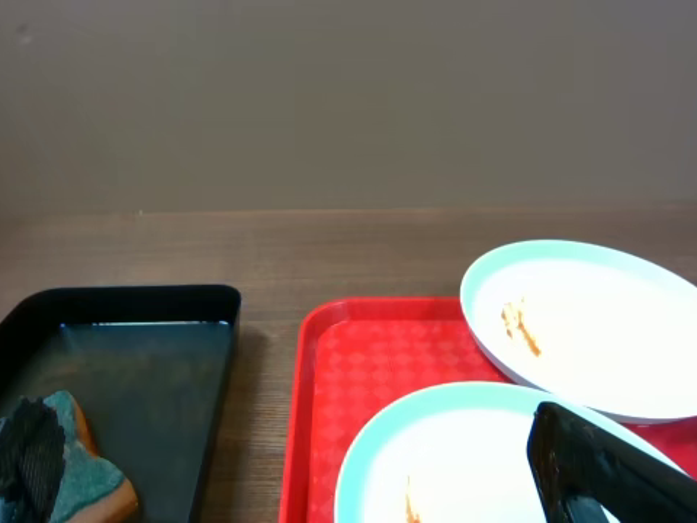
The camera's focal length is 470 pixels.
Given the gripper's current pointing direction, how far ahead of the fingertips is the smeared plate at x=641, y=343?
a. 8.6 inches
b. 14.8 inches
a. 8.6 inches
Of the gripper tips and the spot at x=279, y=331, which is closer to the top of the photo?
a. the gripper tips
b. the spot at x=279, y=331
b. the spot at x=279, y=331
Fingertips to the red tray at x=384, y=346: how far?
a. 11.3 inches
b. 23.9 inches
a. 11.3 inches
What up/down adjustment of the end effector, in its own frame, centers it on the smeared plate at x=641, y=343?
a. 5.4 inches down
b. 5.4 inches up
a. 5.4 inches down
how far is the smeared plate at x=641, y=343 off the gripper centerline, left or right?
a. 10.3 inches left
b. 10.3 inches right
b. 10.3 inches right
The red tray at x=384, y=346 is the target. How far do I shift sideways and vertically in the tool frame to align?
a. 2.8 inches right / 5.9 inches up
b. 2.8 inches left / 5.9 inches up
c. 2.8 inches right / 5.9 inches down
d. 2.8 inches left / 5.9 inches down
c. 2.8 inches right / 5.9 inches down
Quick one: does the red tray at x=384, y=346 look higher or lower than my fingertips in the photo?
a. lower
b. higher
b. higher
